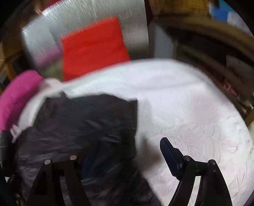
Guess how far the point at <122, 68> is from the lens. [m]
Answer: Approximately 0.359 m.
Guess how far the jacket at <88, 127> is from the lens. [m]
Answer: Approximately 0.158 m.
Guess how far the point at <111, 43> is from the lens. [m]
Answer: Approximately 0.413 m.
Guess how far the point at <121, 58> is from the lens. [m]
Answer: Approximately 0.438 m.
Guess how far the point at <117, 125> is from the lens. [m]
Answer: Approximately 0.154 m.
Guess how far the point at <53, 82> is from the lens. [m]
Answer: Approximately 0.351 m.
